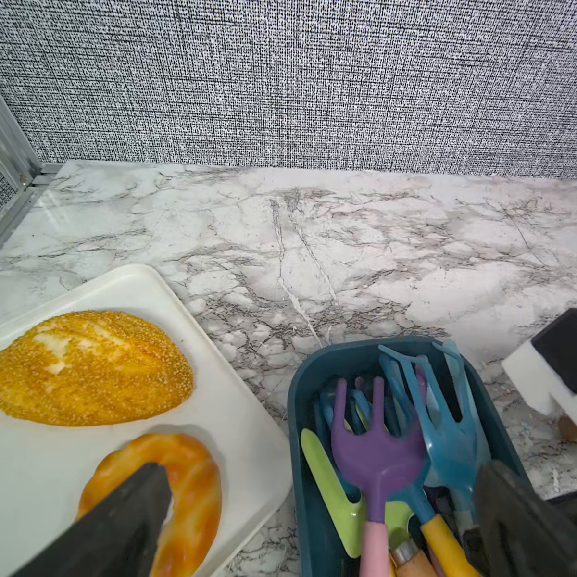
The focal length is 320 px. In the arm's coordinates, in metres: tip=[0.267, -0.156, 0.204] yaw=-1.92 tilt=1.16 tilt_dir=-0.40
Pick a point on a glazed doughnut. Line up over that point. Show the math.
Glazed doughnut: pixel (188, 533)
Spot straight below the gripper: (289, 537)
Error right in the picture ≈ -0.071 m
Error up in the picture ≈ 0.000 m
Picture right, in the arm's axes = (cos(yaw), sin(yaw)) = (cos(-1.92), sin(-1.92)) = (-0.342, -0.940)
Picture up, in the arm's axes = (-sin(yaw), cos(yaw)) = (0.940, -0.342)
Move = error right × picture right + error up × picture up = -0.071 × (-0.342, -0.940) + 0.000 × (0.940, -0.342) = (0.024, 0.067) m
Target = tip + move = (0.267, -0.156) + (0.024, 0.067) = (0.291, -0.089) m
Length of the move = √(0.024² + 0.067²) = 0.071 m
Lined up to begin with (within 0.02 m)? 0.071 ≥ 0.02, so no
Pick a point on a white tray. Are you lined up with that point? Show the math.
White tray: pixel (12, 470)
Spot straight below the gripper: (289, 537)
Error right in the picture ≈ -0.225 m
Error up in the picture ≈ 0.042 m
Picture right, in the arm's axes = (cos(yaw), sin(yaw)) = (cos(-1.92), sin(-1.92)) = (-0.342, -0.940)
Picture up, in the arm's axes = (-sin(yaw), cos(yaw)) = (0.940, -0.342)
Move = error right × picture right + error up × picture up = -0.225 × (-0.342, -0.940) + 0.042 × (0.940, -0.342) = (0.116, 0.197) m
Target = tip + move = (0.267, -0.156) + (0.116, 0.197) = (0.383, 0.041) m
Length of the move = √(0.116² + 0.197²) = 0.229 m
Lined up (within 0.02 m)? 0.229 ≥ 0.02, so no
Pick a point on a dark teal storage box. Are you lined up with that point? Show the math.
Dark teal storage box: pixel (348, 359)
Spot straight below the gripper: (289, 537)
Error right in the picture ≈ 0.045 m
Error up in the picture ≈ 0.117 m
Picture right, in the arm's axes = (cos(yaw), sin(yaw)) = (cos(-1.92), sin(-1.92)) = (-0.342, -0.940)
Picture up, in the arm's axes = (-sin(yaw), cos(yaw)) = (0.940, -0.342)
Move = error right × picture right + error up × picture up = 0.045 × (-0.342, -0.940) + 0.117 × (0.940, -0.342) = (0.095, -0.082) m
Target = tip + move = (0.267, -0.156) + (0.095, -0.082) = (0.362, -0.238) m
Length of the move = √(0.095² + (-0.082)²) = 0.125 m
Lined up (within 0.02 m)? 0.125 ≥ 0.02, so no
